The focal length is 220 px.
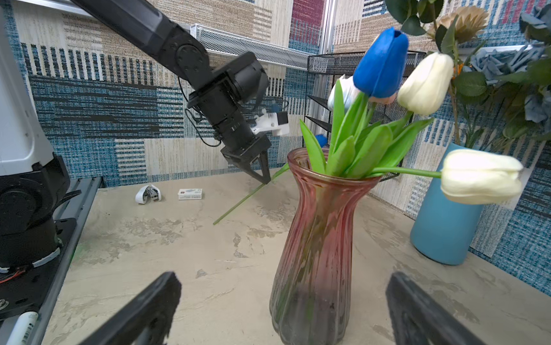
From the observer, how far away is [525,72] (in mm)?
283

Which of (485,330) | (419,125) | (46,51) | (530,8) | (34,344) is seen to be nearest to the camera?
(419,125)

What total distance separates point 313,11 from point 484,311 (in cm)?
89.4

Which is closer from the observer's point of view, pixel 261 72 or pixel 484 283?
pixel 261 72

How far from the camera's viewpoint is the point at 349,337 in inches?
11.46

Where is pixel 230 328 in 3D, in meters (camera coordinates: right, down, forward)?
(-0.058, 0.188, 0.293)

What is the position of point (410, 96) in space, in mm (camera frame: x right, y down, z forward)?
(110, -58, 171)

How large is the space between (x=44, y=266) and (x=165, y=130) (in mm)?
421

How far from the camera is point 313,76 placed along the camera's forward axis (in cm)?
85.1

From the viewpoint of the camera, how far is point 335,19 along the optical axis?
30.76 inches

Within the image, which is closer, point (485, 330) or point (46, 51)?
point (485, 330)

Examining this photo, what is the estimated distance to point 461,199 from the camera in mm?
150

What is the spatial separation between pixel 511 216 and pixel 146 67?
94.2 cm

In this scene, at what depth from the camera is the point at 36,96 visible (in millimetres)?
533

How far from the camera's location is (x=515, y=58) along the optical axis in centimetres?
31.1

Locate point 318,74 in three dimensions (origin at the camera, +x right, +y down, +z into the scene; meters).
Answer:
(0.154, -0.330, 0.762)

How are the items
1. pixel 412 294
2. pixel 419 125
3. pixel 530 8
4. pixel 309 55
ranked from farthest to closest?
pixel 309 55 → pixel 530 8 → pixel 419 125 → pixel 412 294

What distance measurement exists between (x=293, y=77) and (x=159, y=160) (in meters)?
0.545

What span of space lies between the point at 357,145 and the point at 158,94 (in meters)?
0.647

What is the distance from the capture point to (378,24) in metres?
0.638

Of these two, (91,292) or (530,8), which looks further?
(530,8)

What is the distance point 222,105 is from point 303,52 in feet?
1.816

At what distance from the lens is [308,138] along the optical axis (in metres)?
0.239
